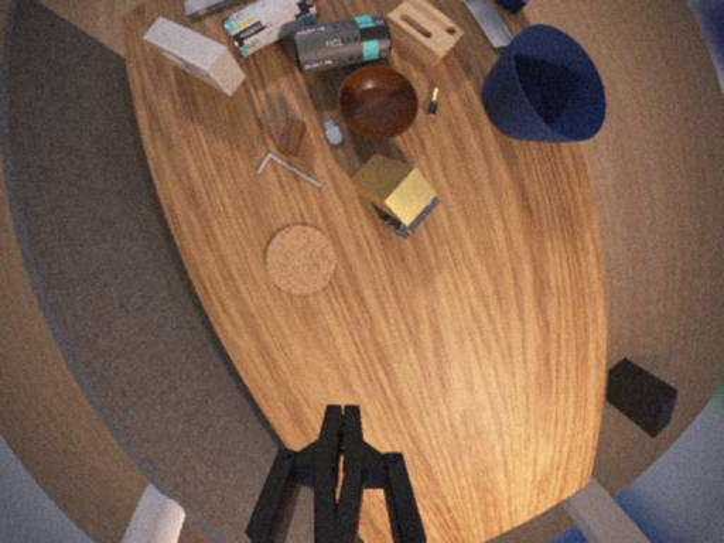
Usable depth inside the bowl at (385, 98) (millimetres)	32
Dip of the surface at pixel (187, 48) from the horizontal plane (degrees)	1
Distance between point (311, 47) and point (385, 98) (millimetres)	124
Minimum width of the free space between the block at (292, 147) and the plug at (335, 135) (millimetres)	23
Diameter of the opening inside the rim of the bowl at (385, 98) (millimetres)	99
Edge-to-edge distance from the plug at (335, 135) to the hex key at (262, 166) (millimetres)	53
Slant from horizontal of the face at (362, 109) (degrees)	0
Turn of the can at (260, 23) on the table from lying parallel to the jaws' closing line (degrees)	29
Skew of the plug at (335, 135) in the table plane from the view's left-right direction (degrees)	67
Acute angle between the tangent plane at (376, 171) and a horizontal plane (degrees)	64
